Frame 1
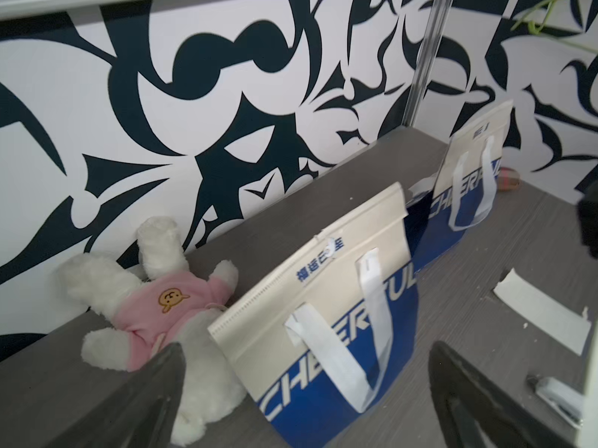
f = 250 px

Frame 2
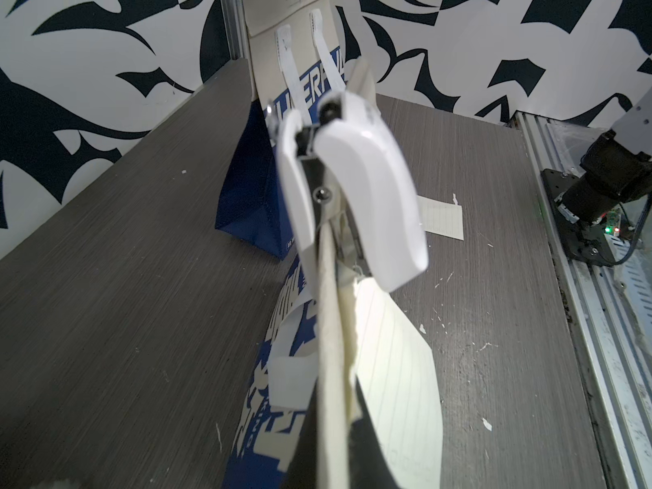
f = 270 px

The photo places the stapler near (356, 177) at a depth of 64 mm.
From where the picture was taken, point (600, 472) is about 274 mm away.
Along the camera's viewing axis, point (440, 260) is 397 mm out.
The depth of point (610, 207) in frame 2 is 407 mm.
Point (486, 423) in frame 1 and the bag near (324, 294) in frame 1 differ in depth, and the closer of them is point (486, 423) in frame 1.
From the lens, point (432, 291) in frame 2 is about 367 mm away.
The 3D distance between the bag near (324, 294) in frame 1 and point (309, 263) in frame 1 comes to 35 mm.
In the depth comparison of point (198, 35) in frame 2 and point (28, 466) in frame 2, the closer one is point (28, 466) in frame 2.
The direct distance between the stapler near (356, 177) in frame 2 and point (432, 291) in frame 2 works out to 341 mm.
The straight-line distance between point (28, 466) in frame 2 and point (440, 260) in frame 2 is 472 mm.
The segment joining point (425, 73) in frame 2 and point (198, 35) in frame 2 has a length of 519 mm.
